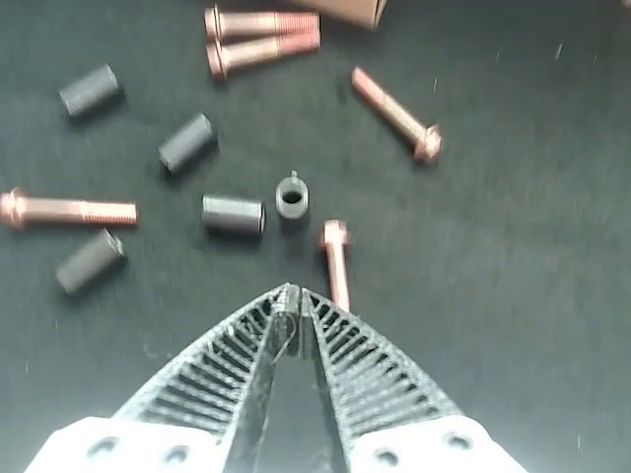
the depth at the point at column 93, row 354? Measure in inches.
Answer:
9.4 in.
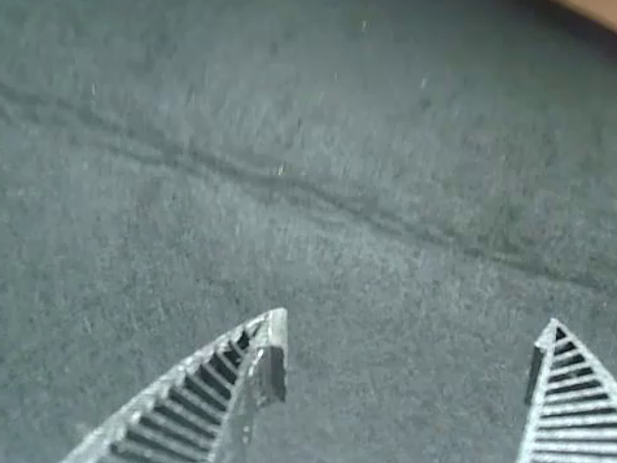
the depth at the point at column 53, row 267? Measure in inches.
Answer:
8.2 in.
